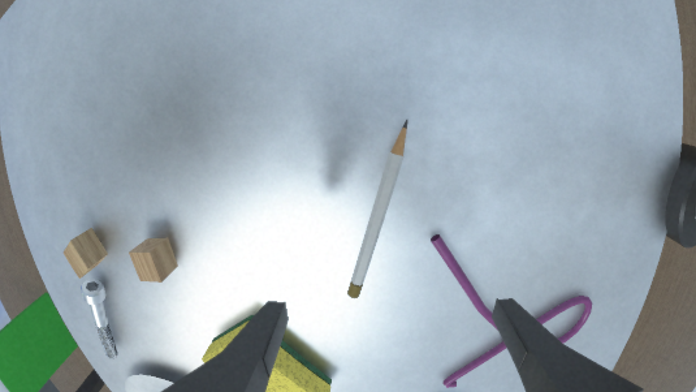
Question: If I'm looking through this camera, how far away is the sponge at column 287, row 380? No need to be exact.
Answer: 18 centimetres

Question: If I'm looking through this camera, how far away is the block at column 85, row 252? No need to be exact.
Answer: 18 centimetres

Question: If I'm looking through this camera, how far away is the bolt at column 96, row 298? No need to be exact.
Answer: 19 centimetres

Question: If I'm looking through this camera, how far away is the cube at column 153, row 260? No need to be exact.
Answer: 17 centimetres

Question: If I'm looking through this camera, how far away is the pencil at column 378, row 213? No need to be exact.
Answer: 16 centimetres

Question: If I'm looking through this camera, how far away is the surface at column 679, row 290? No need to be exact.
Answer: 102 centimetres

